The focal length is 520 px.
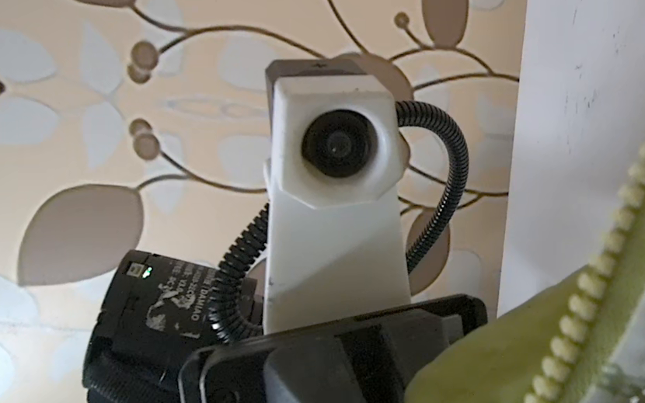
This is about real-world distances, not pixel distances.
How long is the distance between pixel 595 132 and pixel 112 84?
519mm

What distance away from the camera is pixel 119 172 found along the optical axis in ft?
2.222

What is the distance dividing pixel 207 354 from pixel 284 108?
81 mm

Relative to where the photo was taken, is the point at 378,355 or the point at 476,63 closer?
the point at 378,355

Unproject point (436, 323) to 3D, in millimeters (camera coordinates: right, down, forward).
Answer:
(39, 39, 174)

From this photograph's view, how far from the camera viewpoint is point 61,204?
0.687m

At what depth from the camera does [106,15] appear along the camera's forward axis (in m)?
0.651

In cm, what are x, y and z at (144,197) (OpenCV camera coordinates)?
(-18.6, -0.3, 68.0)

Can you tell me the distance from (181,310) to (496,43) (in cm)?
51.6

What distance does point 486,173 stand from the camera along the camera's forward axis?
2.118 ft

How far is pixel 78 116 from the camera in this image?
670 mm

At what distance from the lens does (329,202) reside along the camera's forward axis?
177mm

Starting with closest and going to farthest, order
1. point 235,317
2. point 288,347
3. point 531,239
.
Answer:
point 288,347, point 235,317, point 531,239

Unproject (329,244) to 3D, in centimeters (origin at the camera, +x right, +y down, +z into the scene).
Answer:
(0.4, 1.4, 18.5)

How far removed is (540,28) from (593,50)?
0.138 meters

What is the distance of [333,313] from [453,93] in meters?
0.495

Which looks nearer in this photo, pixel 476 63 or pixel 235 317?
pixel 235 317

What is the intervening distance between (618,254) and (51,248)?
0.701 metres

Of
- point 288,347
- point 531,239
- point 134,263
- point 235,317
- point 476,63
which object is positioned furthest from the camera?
point 476,63

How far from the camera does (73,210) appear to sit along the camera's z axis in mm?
687

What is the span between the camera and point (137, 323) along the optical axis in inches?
9.32

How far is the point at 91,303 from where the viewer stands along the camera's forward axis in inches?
27.75

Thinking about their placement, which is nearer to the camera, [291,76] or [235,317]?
[291,76]
